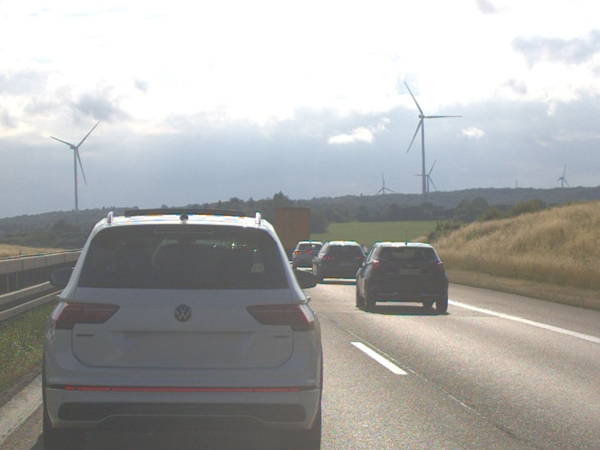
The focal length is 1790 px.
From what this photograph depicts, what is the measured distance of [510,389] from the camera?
18.0m

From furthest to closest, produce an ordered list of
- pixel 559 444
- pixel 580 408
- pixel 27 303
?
pixel 27 303, pixel 580 408, pixel 559 444

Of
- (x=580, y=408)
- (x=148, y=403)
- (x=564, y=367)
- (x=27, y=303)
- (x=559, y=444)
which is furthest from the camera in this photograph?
(x=27, y=303)

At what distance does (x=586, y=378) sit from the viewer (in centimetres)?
1951

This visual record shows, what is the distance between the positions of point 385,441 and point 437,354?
386 inches

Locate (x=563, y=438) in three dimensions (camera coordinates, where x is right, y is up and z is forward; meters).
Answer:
(2.00, -1.61, 13.66)

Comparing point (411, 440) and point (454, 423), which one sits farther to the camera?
point (454, 423)

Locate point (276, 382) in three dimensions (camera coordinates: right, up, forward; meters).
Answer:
(-0.14, -0.94, 10.73)

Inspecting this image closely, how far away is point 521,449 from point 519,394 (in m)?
4.48

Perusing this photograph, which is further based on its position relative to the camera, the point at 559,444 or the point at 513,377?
the point at 513,377

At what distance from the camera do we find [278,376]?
1101cm

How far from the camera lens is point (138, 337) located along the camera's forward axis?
10.7 m

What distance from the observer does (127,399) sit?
34.9 ft

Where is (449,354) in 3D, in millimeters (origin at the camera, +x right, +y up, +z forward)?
(1906, -1650, 23035)

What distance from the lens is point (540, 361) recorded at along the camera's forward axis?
73.4 feet

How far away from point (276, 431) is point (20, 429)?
362 cm

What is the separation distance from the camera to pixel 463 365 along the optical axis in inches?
829

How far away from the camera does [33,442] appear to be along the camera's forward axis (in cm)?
1299

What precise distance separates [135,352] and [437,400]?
20.7ft

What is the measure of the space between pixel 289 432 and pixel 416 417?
14.9 feet

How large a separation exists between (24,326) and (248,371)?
12.3 meters

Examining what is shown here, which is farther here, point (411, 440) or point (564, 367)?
point (564, 367)

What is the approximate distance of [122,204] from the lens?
10.6 m
